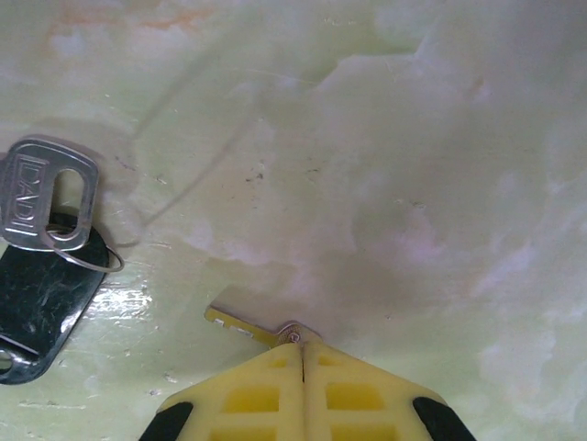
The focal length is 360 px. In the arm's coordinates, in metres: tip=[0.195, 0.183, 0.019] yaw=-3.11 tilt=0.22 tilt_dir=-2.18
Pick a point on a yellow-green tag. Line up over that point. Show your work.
Yellow-green tag: at (234, 323)
Spot straight below the gripper: (297, 337)
Error right in the picture ≈ -0.018 m
Error up in the picture ≈ 0.007 m
Picture right, in the arm's axes = (cos(yaw), sin(yaw)) = (cos(-3.11), sin(-3.11)) = (-1.000, -0.032)
Picture up, in the arm's axes = (-sin(yaw), cos(yaw)) = (0.032, -1.000)
Move = error right × picture right + error up × picture up = -0.018 × (-1.000, -0.032) + 0.007 × (0.032, -1.000) = (0.018, -0.006) m
Goal = tip + move = (0.195, 0.183) + (0.018, -0.006) = (0.213, 0.177) m
Distance to move = √(0.018² + (-0.006)²) = 0.019 m
Lined up before the move (within 0.02 m)? 0.019 < 0.02, so yes
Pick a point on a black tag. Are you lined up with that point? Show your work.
Black tag: at (48, 297)
Spot straight below the gripper: (297, 337)
Error right in the picture ≈ -0.061 m
Error up in the picture ≈ 0.021 m
Picture right, in the arm's axes = (cos(yaw), sin(yaw)) = (cos(-3.11), sin(-3.11)) = (-1.000, -0.032)
Picture up, in the arm's axes = (-sin(yaw), cos(yaw)) = (0.032, -1.000)
Move = error right × picture right + error up × picture up = -0.061 × (-1.000, -0.032) + 0.021 × (0.032, -1.000) = (0.062, -0.019) m
Goal = tip + move = (0.195, 0.183) + (0.062, -0.019) = (0.257, 0.164) m
Distance to move = √(0.062² + (-0.019)²) = 0.065 m
Lined up (within 0.02 m)? 0.065 ≥ 0.02, so no
